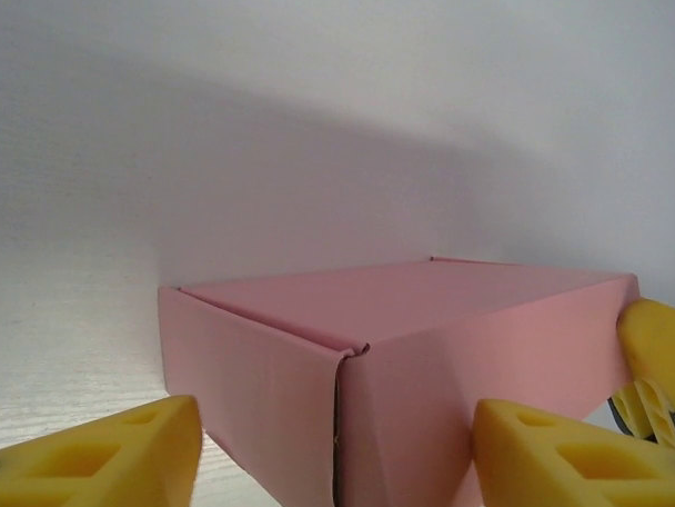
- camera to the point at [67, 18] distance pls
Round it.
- It's roughly 13 cm from the lens.
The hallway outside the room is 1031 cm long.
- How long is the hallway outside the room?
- 1031 cm
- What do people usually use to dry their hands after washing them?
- A towel
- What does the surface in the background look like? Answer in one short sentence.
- It is a pale, whitish surface with a faint grain in places.
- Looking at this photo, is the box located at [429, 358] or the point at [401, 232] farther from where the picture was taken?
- The point at [401, 232], I'd say.
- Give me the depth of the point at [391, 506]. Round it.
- Somewhere near 8 cm.
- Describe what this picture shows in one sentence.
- A pink cardboard box sits near a pale wall or surface, with yellow gripper fingers at the edges of the view.
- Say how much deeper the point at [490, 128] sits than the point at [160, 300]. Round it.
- Approximately 12 cm.
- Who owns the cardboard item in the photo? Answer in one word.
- Unknown
